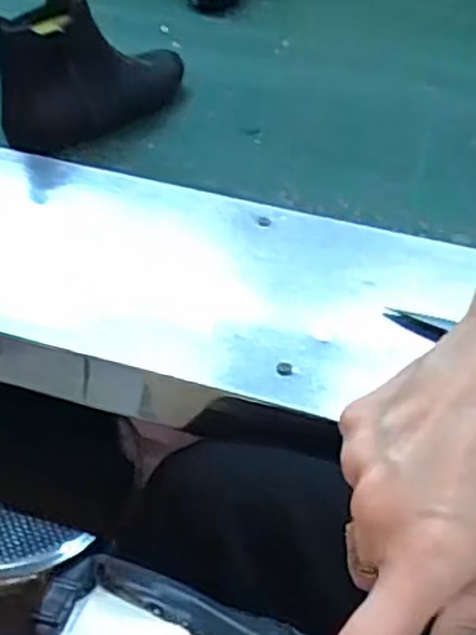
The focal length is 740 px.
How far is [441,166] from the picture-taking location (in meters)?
0.895

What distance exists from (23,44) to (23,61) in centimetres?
2.5

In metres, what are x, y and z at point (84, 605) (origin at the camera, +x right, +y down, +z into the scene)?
(-0.058, 0.109, 0.269)

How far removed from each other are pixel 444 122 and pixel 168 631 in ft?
2.530

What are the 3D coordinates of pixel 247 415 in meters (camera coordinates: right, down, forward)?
(0.007, 0.072, 0.532)

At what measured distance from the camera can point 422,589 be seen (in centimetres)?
20.3

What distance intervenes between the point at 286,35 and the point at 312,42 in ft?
0.172

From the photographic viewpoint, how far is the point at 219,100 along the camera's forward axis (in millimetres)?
924

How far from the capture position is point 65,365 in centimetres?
55.6

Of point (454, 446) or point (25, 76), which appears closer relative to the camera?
point (454, 446)

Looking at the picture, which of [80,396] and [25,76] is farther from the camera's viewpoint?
[25,76]

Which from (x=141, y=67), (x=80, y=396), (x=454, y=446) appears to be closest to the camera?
(x=454, y=446)

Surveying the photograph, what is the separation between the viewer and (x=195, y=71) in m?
0.928

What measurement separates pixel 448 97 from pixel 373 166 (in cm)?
11.9

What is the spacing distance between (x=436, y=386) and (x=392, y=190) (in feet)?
2.239

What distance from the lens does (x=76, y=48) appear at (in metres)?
0.845

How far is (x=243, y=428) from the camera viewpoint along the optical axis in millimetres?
542

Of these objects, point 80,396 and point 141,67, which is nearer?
point 80,396

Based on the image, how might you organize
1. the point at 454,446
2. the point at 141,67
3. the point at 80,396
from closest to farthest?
the point at 454,446 → the point at 80,396 → the point at 141,67

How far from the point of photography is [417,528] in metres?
0.208

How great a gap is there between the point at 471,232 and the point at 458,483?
0.538 m

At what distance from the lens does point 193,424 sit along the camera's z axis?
1.806 ft

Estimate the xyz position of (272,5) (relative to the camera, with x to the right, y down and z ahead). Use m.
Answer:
(0.049, -0.435, 1.124)
